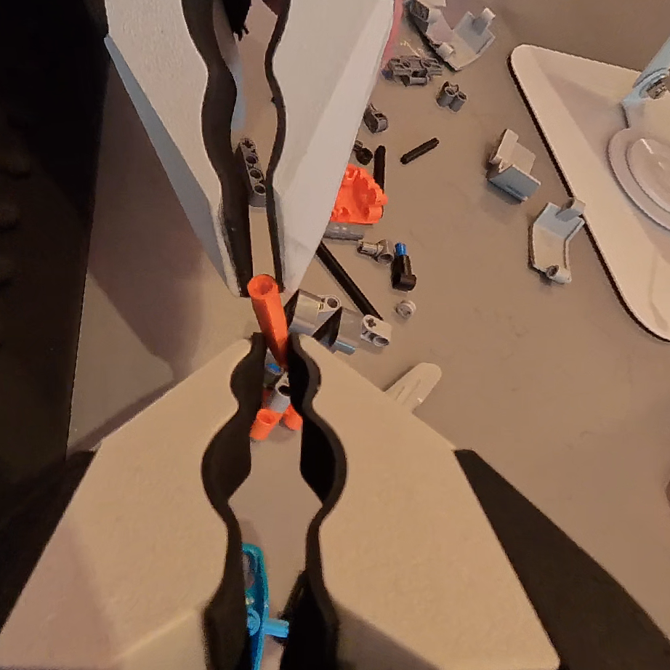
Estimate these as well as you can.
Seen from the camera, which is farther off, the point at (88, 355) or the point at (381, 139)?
the point at (381, 139)
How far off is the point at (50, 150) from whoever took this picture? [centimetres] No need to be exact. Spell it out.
twenty centimetres
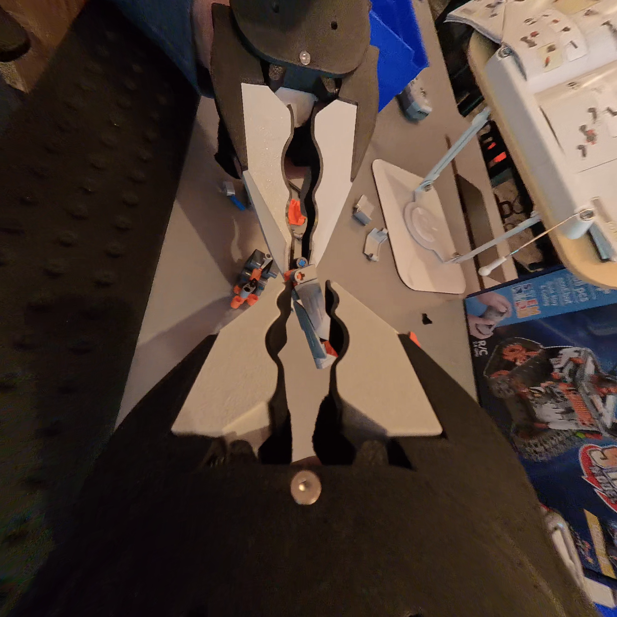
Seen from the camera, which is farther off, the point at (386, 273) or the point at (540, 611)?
the point at (386, 273)
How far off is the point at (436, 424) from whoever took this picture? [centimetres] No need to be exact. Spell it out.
six centimetres
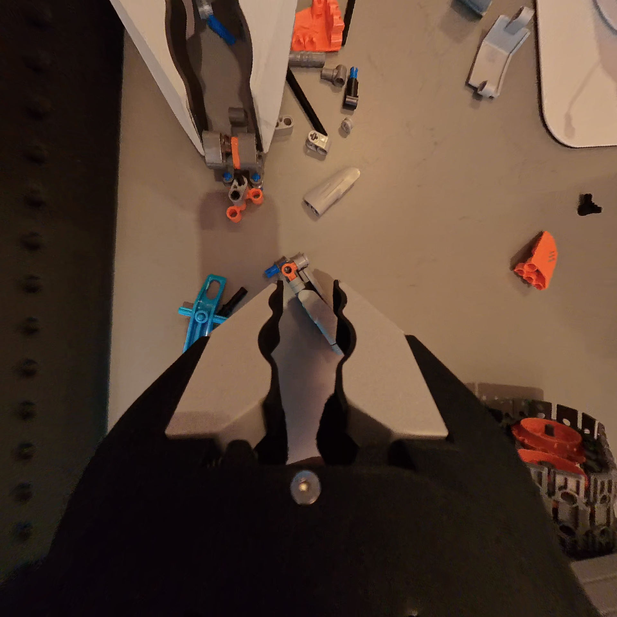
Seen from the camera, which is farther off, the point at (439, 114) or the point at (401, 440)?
the point at (439, 114)
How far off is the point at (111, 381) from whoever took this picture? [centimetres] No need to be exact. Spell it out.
sixteen centimetres
